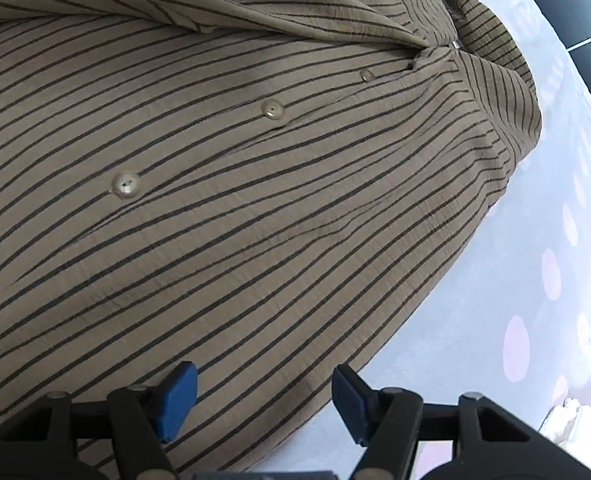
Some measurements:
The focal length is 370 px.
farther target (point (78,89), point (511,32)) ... Point (511,32).
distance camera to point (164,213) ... 18 cm.
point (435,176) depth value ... 27 cm.
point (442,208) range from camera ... 27 cm.
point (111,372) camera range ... 15 cm.
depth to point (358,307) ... 21 cm.
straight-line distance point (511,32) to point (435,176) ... 58 cm.
